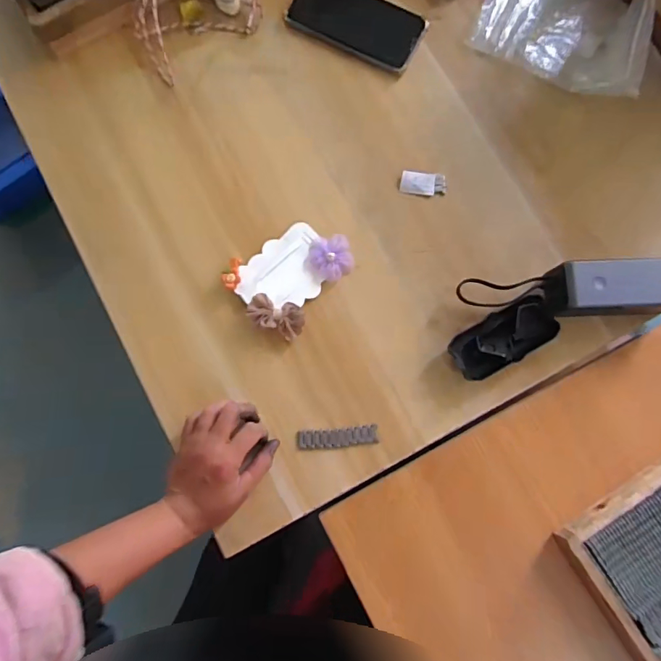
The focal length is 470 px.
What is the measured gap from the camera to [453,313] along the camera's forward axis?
0.505m

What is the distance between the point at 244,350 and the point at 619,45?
541mm

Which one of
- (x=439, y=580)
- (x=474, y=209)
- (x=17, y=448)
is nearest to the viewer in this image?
(x=439, y=580)

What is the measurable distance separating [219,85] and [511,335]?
42.4 cm

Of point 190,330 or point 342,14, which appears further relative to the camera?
point 342,14

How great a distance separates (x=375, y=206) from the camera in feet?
1.697

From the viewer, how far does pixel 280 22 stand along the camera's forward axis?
0.546 meters

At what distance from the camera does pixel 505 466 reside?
1.562 ft

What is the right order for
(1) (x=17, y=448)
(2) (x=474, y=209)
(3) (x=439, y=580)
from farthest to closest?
(1) (x=17, y=448), (2) (x=474, y=209), (3) (x=439, y=580)

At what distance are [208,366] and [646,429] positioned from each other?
46.2cm

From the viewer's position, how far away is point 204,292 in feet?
1.649

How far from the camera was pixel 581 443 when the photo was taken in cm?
48.6

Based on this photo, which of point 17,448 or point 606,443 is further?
point 17,448

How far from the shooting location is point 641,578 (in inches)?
17.52

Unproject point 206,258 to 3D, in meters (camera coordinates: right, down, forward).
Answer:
(-0.134, -0.078, 0.508)

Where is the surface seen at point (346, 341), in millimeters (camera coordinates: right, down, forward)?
(17, 11, 497)

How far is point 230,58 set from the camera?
539mm

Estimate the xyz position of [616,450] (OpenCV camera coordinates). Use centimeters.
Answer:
(29.8, 12.5, 48.5)

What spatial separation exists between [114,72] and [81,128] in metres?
0.078

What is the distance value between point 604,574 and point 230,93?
0.632 meters

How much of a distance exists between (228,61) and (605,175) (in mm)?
445

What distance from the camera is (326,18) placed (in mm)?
549
